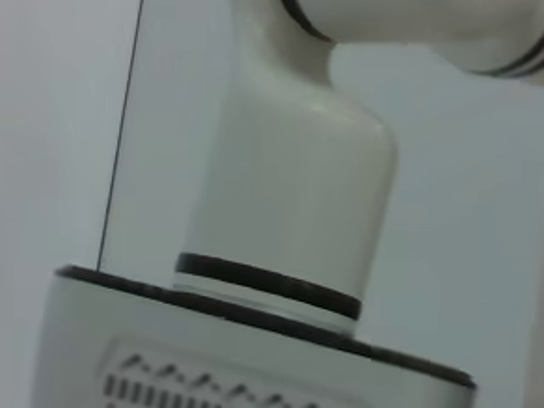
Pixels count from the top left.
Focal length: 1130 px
What is the true 3D distance from the spot at (515, 362) to the spot at (196, 6)?
1. 10.5 cm 2. 43.3 cm 3. 88.0 cm 4. 21.3 cm
Answer:
2
What is the depth value of the spot at (196, 6)?
1. 163.7 cm 2. 106.6 cm
Answer:
2
From where this photo was taken, how far away is the spot at (515, 362)?
1. 95.9 cm 2. 44.9 cm
Answer:
1
What's the distance from my viewpoint to the spot at (101, 79)?
1. 215.6 cm 2. 101.5 cm
Answer:
2
How far into the scene is the spot at (407, 217), counting from the camera?
1. 99.2 cm 2. 25.3 cm 3. 196.4 cm 4. 50.1 cm
Answer:
1
Can you tell how far the spot at (133, 222) is from the camera?
1. 219.0 cm 2. 104.2 cm 3. 49.6 cm
Answer:
2
The spot at (358, 94) and the spot at (86, 241): distance?
1. 16.6 cm 2. 27.5 cm 3. 45.6 cm 4. 75.6 cm
Answer:
2
